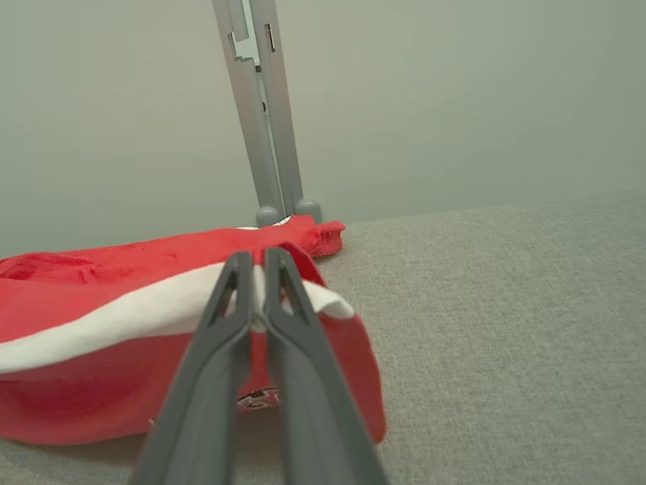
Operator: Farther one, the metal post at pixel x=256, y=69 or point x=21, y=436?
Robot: the metal post at pixel x=256, y=69
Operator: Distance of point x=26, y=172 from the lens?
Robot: 61.3 centimetres
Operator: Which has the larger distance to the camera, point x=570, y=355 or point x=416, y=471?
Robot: point x=570, y=355
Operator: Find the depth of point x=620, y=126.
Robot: 64.0 centimetres
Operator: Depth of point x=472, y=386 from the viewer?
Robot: 22.7 centimetres
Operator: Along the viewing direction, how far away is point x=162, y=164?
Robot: 62.2 centimetres
